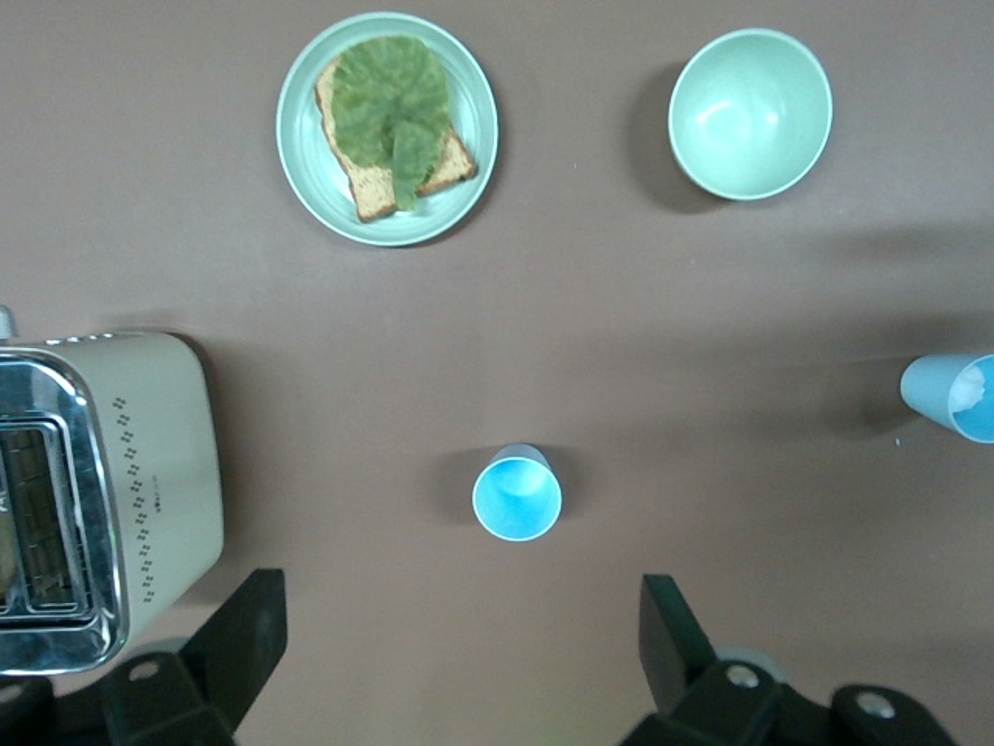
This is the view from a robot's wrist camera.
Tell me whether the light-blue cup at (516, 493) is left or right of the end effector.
My answer: right.
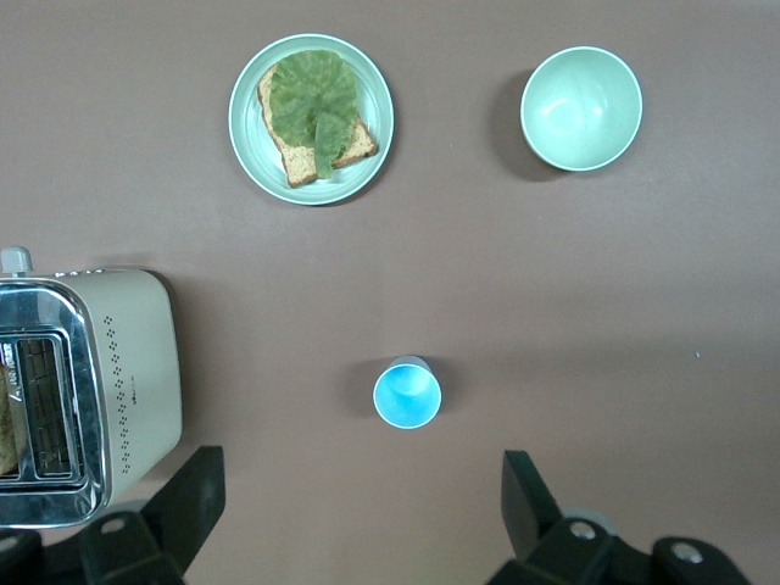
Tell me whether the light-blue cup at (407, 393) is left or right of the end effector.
My answer: right.
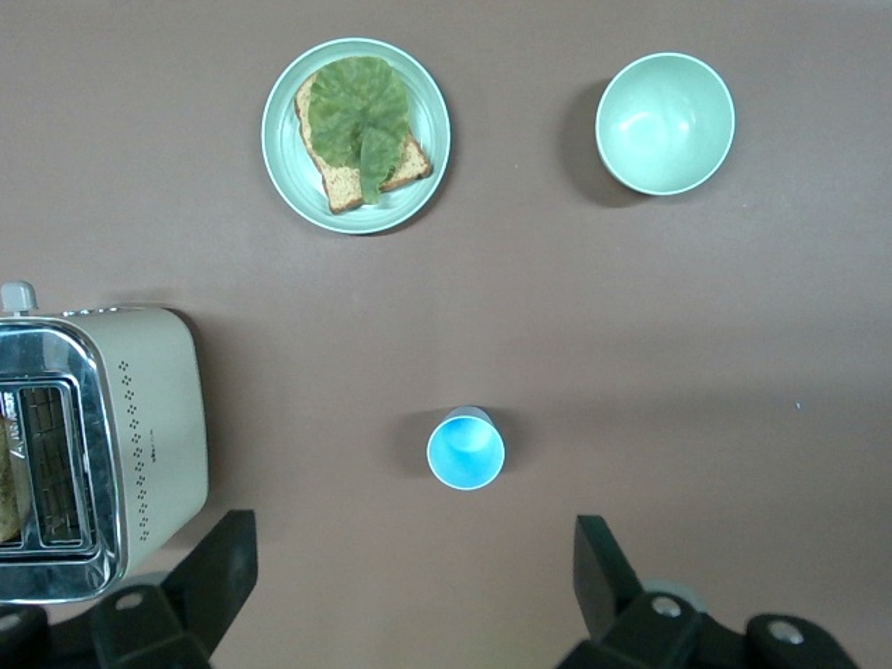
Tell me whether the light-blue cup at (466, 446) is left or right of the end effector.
My answer: right.
